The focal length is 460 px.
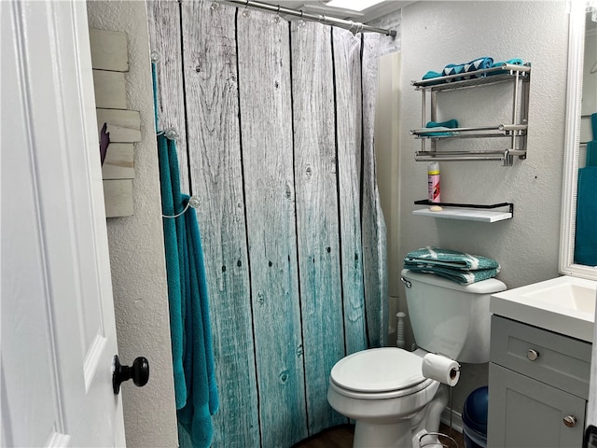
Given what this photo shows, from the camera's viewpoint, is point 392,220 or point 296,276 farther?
point 392,220

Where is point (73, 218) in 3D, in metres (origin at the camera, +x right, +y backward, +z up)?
(-0.28, -0.58, 0.01)

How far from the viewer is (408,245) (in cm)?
242

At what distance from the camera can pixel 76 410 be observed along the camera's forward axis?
1.77 ft

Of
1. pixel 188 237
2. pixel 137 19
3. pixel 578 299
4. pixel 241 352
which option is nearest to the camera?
pixel 137 19

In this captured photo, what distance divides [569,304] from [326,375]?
3.68 ft

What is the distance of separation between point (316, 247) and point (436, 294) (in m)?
0.56

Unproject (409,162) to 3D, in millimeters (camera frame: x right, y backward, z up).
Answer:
(564, -2340, 309)

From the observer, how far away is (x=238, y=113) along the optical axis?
181 centimetres

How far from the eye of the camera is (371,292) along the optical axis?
2395 millimetres

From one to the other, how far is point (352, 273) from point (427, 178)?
1.93ft

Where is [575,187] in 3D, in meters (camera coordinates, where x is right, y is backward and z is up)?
(1.02, -1.70, 0.14)

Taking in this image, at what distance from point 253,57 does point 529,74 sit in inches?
42.6

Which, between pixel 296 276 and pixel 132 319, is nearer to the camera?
pixel 132 319

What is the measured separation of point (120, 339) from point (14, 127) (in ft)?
2.35

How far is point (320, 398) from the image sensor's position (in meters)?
2.23

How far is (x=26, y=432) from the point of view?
379 mm

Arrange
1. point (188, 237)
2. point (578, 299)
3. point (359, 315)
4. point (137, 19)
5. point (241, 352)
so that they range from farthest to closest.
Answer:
point (359, 315)
point (241, 352)
point (578, 299)
point (188, 237)
point (137, 19)

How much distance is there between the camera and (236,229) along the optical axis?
1852 mm

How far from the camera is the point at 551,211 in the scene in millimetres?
1783

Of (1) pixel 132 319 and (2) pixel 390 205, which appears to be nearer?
(1) pixel 132 319

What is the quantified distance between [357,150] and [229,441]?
4.68ft

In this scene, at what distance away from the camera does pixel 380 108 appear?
94.7 inches
